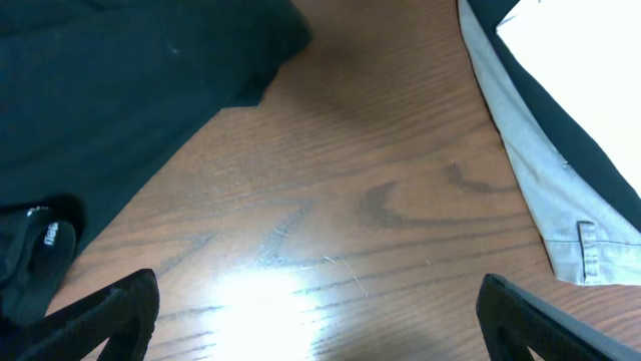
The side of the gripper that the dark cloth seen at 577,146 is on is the right.
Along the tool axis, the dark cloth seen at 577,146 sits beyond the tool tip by 16.5 centimetres.
